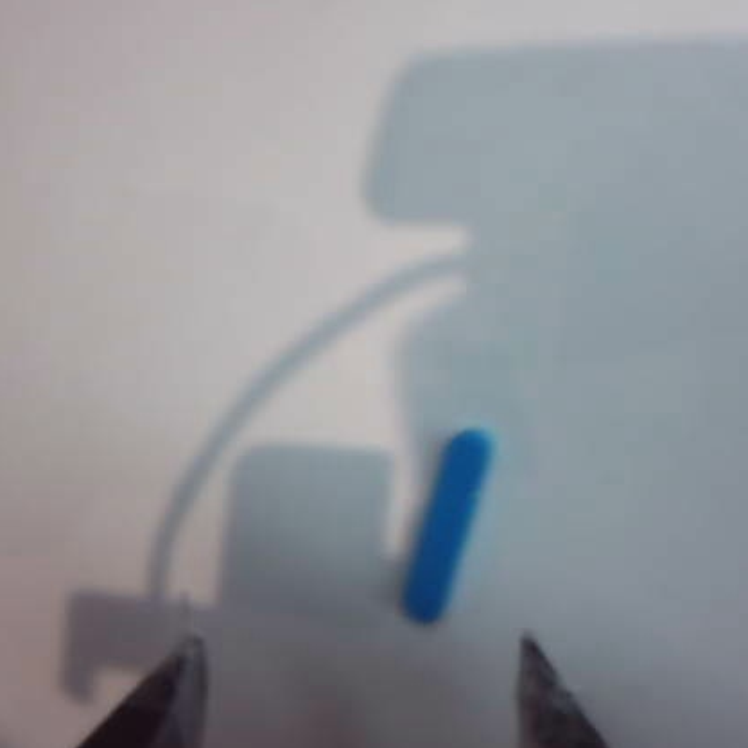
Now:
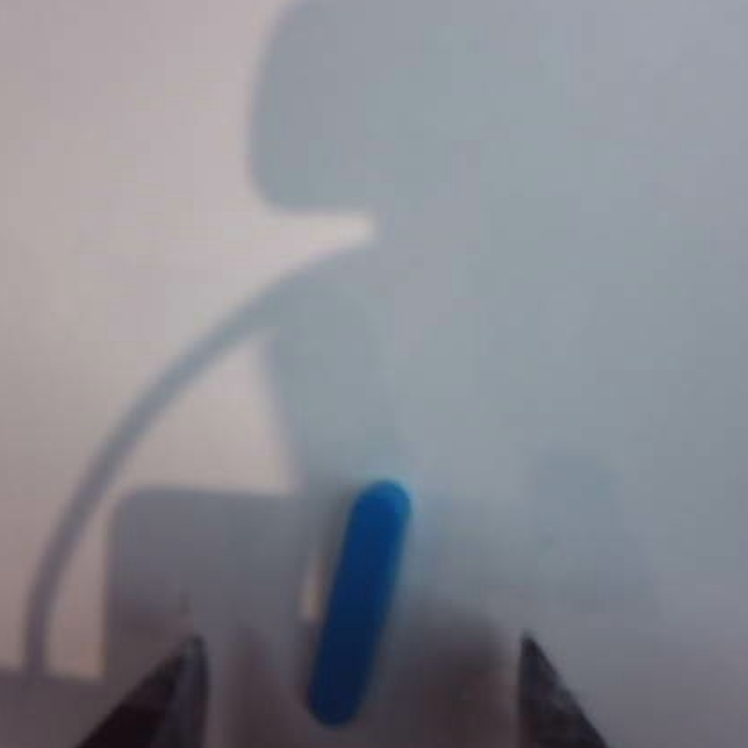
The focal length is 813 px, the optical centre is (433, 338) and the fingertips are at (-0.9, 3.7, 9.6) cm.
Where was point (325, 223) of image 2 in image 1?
[429, 233]
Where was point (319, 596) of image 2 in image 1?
[414, 522]
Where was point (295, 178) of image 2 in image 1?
[405, 200]
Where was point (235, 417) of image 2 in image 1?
[346, 383]
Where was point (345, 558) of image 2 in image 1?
[438, 487]
